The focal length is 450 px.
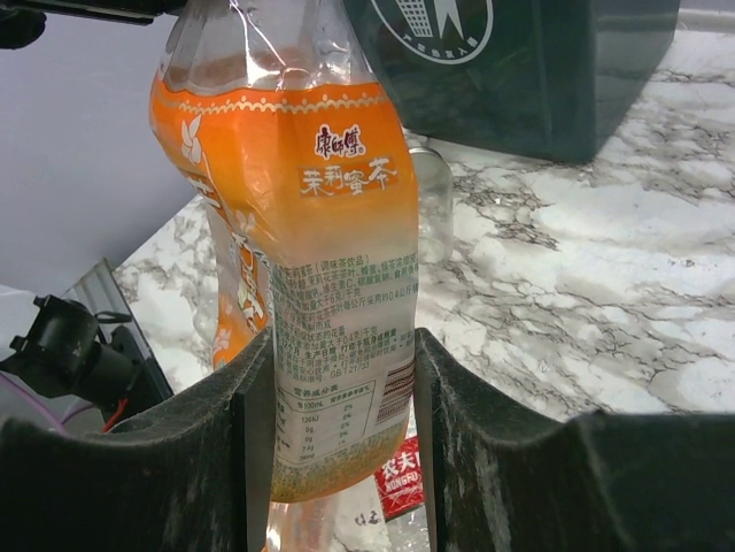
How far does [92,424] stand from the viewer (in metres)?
0.544

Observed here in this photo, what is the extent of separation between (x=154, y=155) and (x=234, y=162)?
712 mm

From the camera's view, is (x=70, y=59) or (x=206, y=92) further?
(x=70, y=59)

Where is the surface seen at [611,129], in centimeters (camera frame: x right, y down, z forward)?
(24.6, -15.3, 45.6)

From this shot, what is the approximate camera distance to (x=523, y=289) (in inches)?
16.20

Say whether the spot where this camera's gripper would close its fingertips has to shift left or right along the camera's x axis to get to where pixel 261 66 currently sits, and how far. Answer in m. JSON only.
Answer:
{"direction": "left", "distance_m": 0.021}

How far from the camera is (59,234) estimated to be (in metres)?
0.691

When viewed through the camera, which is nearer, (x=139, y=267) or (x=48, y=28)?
(x=48, y=28)

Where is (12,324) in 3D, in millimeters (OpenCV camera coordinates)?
(-340, 43, 420)

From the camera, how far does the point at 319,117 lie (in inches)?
4.21

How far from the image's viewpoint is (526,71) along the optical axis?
0.391 metres

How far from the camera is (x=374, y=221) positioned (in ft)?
0.374

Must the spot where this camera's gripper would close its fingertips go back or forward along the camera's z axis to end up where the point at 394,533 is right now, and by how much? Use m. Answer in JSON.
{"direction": "forward", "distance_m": 0.189}

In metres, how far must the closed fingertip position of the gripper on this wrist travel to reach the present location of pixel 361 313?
0.030

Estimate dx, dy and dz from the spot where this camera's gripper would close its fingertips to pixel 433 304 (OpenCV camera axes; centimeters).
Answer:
(6.7, 0.5, 29.3)

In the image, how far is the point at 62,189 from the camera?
665 millimetres

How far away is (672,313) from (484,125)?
0.871 feet

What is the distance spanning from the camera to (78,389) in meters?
0.492

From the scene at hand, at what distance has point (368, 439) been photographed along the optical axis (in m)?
0.141

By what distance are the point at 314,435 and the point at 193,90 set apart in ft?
0.326

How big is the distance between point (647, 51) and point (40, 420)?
0.832 meters

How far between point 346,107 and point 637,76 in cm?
47.2

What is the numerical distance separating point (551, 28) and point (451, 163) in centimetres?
21.1

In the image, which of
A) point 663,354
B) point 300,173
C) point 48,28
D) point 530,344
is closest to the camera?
point 300,173

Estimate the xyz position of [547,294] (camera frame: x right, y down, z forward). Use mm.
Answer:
(157, 14, 399)

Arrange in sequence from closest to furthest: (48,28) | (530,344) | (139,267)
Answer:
(530,344), (48,28), (139,267)

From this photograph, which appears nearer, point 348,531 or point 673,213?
point 348,531
